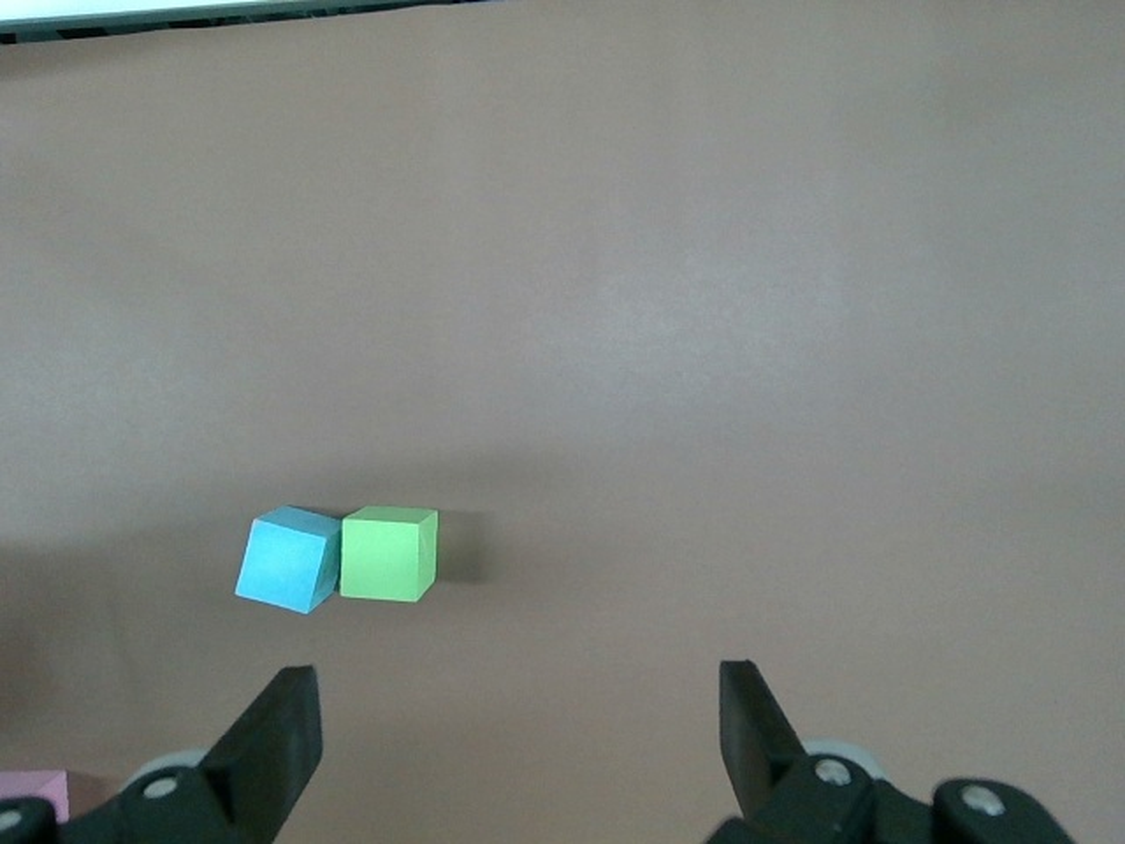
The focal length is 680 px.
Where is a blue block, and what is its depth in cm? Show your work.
Position in the image: (290, 563)
Endpoints: (281, 605), (305, 512)
Size in pixels = √((305 − 281)² + (605 − 512)²) = 96 px
Physical size ≈ 7.4 cm
Distance = focal length × physical size ÷ size in pixels = 680 × 7.4 ÷ 96 = 52.4 cm
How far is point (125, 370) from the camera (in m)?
0.570
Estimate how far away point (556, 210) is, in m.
0.560
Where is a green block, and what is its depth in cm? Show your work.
Position in the image: (389, 552)
Endpoints: (341, 552), (434, 556)
Size in pixels = √((434 − 341)² + (556 − 552)²) = 93 px
Physical size ≈ 7.1 cm
Distance = focal length × physical size ÷ size in pixels = 680 × 7.1 ÷ 93 = 51.9 cm
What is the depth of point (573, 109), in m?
0.555
